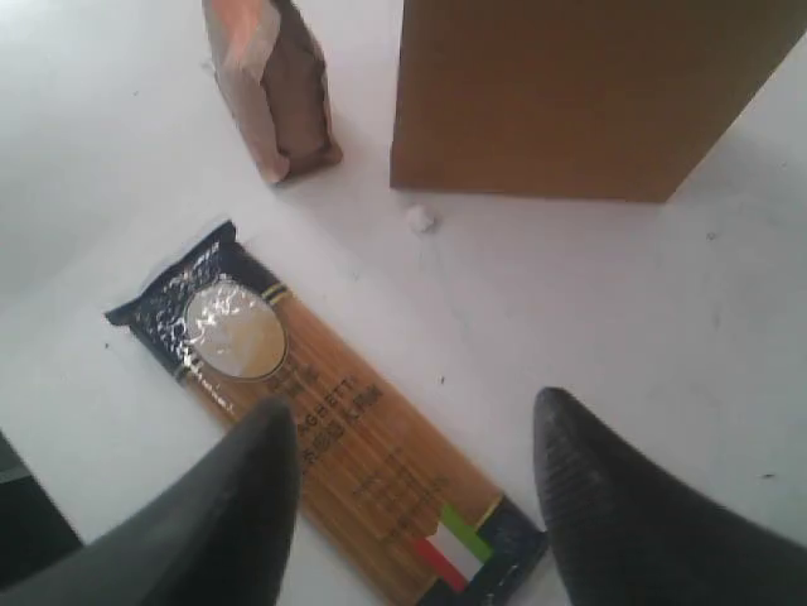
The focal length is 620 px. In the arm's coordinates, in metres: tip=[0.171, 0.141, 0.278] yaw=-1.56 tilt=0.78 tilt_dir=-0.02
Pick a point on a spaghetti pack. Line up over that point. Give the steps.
Spaghetti pack: at (342, 434)
Where the gripper would land: (377, 520)
Gap right in the image ≈ -0.022 m
Gap up in the image ≈ 0.045 m
Image right, in the arm's axes = (cos(yaw), sin(yaw)) = (cos(-1.56), sin(-1.56)) = (0.011, -1.000)
Image up, in the arm's axes = (-sin(yaw), cos(yaw)) = (1.000, 0.011)
Move = gap right · image right + gap up · image up = -0.022 · (0.011, -1.000) + 0.045 · (1.000, 0.011) = (0.045, 0.022) m
Target = tip + move = (0.171, 0.141) + (0.045, 0.022) = (0.216, 0.163) m
Length of the move = √(0.045² + 0.022²) = 0.050 m
Already lined up (within 0.02 m)? 0.050 ≥ 0.02, so no
